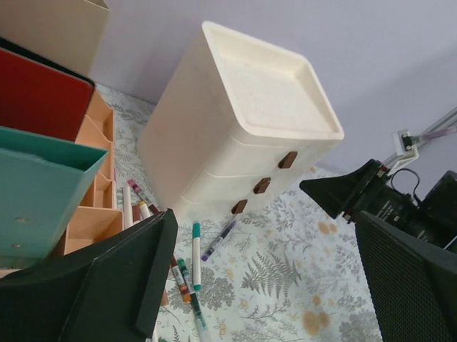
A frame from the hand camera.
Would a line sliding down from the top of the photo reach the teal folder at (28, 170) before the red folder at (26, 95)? No
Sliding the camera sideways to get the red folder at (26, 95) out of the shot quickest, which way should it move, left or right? Right
